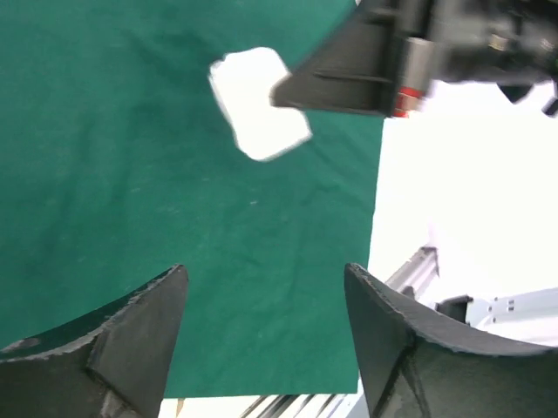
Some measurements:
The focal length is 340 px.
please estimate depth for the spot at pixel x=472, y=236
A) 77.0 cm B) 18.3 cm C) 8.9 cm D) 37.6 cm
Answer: A
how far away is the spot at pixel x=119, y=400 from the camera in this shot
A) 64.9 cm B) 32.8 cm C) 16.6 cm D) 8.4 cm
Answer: D
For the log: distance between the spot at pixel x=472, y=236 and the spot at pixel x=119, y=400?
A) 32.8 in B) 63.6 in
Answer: A
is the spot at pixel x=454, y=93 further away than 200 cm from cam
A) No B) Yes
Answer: A
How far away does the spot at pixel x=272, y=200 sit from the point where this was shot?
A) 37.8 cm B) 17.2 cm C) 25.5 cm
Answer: A
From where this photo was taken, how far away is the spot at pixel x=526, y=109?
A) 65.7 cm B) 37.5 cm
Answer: A
